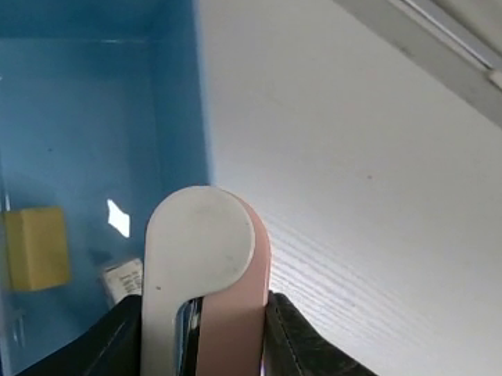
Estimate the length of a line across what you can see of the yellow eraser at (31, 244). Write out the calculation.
Actual size ≈ 3.2 cm
Edges: (28, 209), (37, 290)
Apparent size = sqrt((37 - 28)^2 + (290 - 209)^2) = 81 px
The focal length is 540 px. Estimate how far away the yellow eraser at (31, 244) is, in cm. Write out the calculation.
Distance = focal length * actual size / apparent size = 540 * 3.2 / 81 = 21.3 cm
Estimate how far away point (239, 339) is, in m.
0.13
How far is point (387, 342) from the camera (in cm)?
29.5
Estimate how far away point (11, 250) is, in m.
0.21
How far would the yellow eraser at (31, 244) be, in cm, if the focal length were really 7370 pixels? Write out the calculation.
Distance = focal length * actual size / apparent size = 7370 * 3.2 / 81 = 291.2 cm
